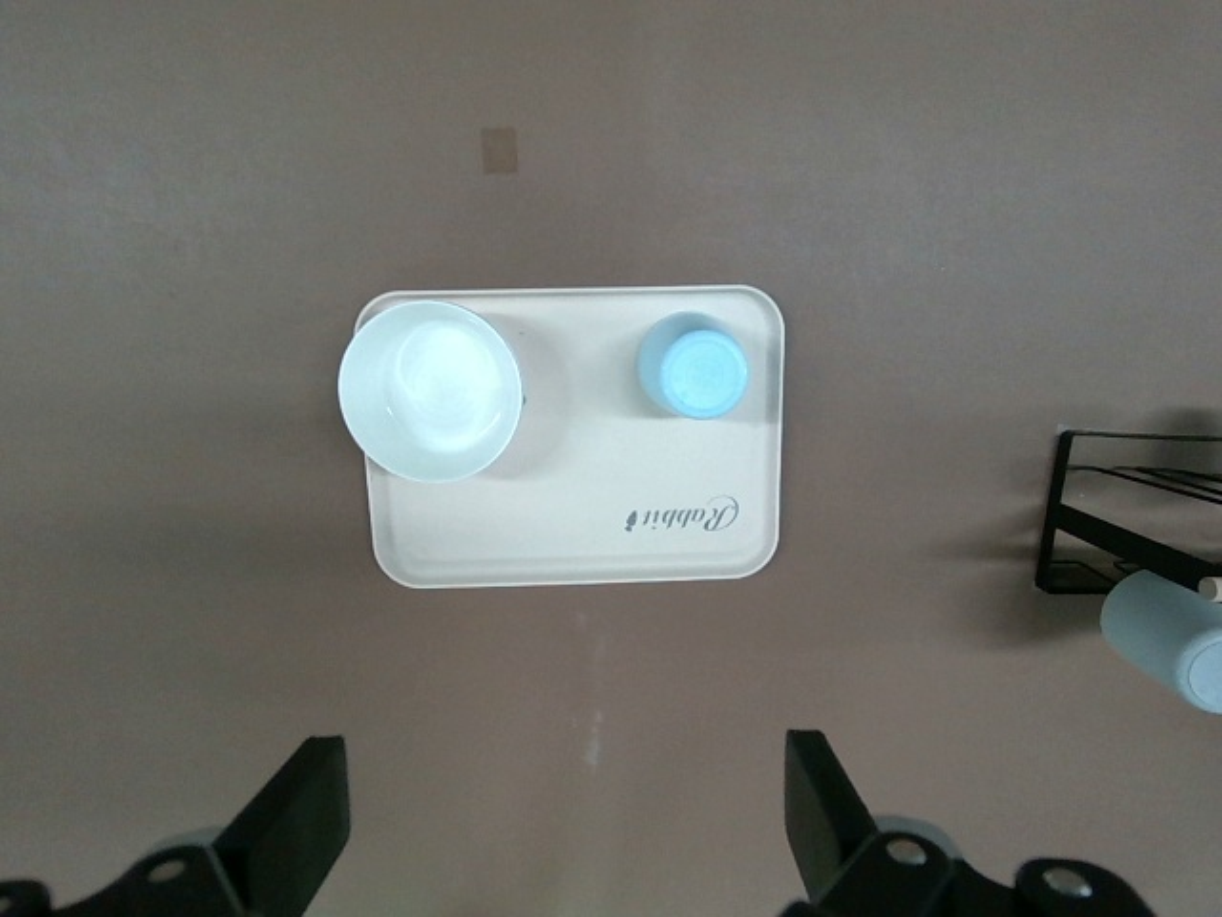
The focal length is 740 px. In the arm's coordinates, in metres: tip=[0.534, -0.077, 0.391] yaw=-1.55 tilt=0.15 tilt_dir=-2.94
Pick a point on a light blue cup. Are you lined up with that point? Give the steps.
Light blue cup: at (694, 371)
Going straight down, the gripper lands at: (587, 426)
Error right in the picture ≈ 0.068 m
Error up in the picture ≈ 0.049 m
Picture right, in the arm's axes = (cos(yaw), sin(yaw)) = (cos(-1.55), sin(-1.55)) = (0.021, -1.000)
Picture up, in the arm's axes = (-sin(yaw), cos(yaw)) = (1.000, 0.021)
Move = error right × picture right + error up × picture up = 0.068 × (0.021, -1.000) + 0.049 × (1.000, 0.021) = (0.050, -0.067) m
Target = tip + move = (0.534, -0.077) + (0.050, -0.067) = (0.584, -0.144) m
Length of the move = √(0.050² + (-0.067)²) = 0.084 m
Lined up (within 0.02 m)? 0.084 ≥ 0.02, so no
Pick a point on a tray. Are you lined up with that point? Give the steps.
Tray: at (608, 488)
Going straight down, the gripper lands at: (587, 426)
Error right in the picture ≈ 0.014 m
Error up in the picture ≈ -0.047 m
Picture right, in the arm's axes = (cos(yaw), sin(yaw)) = (cos(-1.55), sin(-1.55)) = (0.021, -1.000)
Picture up, in the arm's axes = (-sin(yaw), cos(yaw)) = (1.000, 0.021)
Move = error right × picture right + error up × picture up = 0.014 × (0.021, -1.000) + (-0.047) × (1.000, 0.021) = (-0.047, -0.015) m
Target = tip + move = (0.534, -0.077) + (-0.047, -0.015) = (0.487, -0.092) m
Length of the move = √((-0.047)² + (-0.015)²) = 0.049 m
Lined up (within 0.02 m)? 0.049 ≥ 0.02, so no
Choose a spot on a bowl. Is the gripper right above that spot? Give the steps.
Bowl: at (430, 381)
Going straight down, the gripper lands at: (587, 426)
Error right in the picture ≈ -0.110 m
Error up in the picture ≈ 0.038 m
Picture right, in the arm's axes = (cos(yaw), sin(yaw)) = (cos(-1.55), sin(-1.55)) = (0.021, -1.000)
Picture up, in the arm's axes = (-sin(yaw), cos(yaw)) = (1.000, 0.021)
Move = error right × picture right + error up × picture up = -0.110 × (0.021, -1.000) + 0.038 × (1.000, 0.021) = (0.036, 0.111) m
Target = tip + move = (0.534, -0.077) + (0.036, 0.111) = (0.570, 0.034) m
Length of the move = √(0.036² + 0.111²) = 0.117 m
Lined up (within 0.02 m)? 0.117 ≥ 0.02, so no
